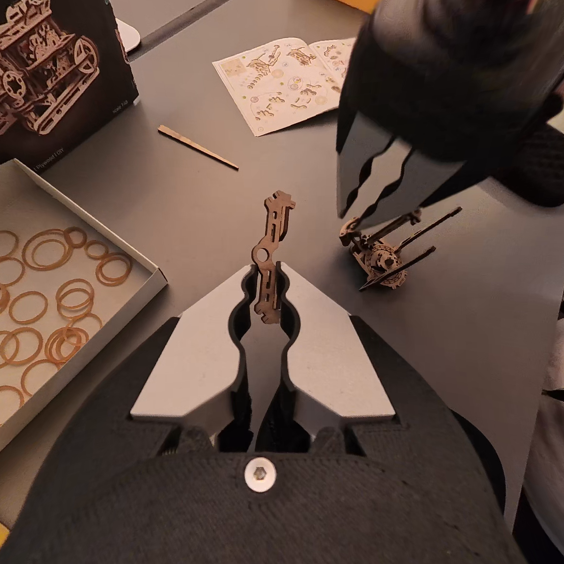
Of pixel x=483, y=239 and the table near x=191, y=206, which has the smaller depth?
The table near x=191, y=206 sits closer.

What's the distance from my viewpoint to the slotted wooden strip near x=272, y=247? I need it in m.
Estimated at 0.151 meters.

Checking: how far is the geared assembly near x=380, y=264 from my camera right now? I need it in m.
Around 0.259 meters.

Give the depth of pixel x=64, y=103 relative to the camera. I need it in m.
Estimated at 0.244 meters.

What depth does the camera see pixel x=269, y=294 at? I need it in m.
0.150 meters, roughly.

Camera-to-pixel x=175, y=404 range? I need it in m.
Depth: 0.064 meters.

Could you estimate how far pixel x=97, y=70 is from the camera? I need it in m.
0.256 meters or so.

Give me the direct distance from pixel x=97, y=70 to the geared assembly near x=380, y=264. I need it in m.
My estimate is 0.333 meters.

